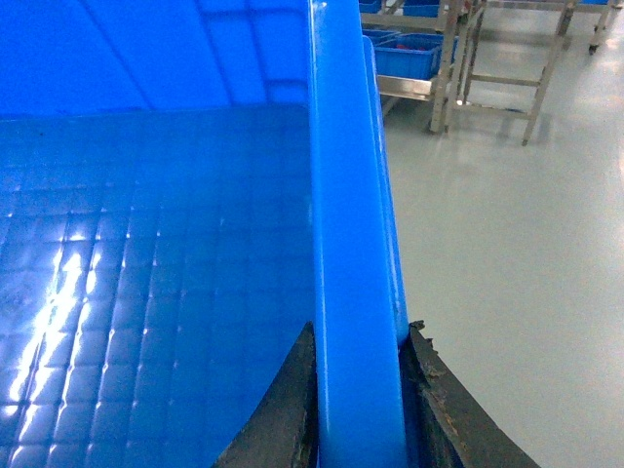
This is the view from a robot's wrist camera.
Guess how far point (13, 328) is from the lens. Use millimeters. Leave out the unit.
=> 245
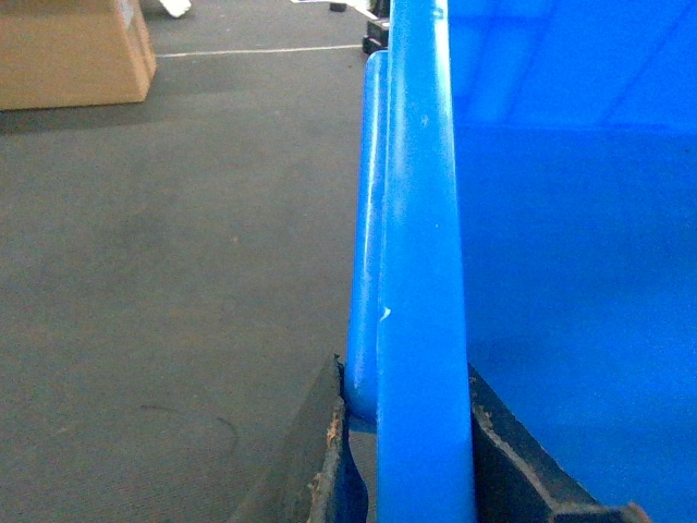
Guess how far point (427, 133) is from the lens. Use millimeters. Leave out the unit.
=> 96
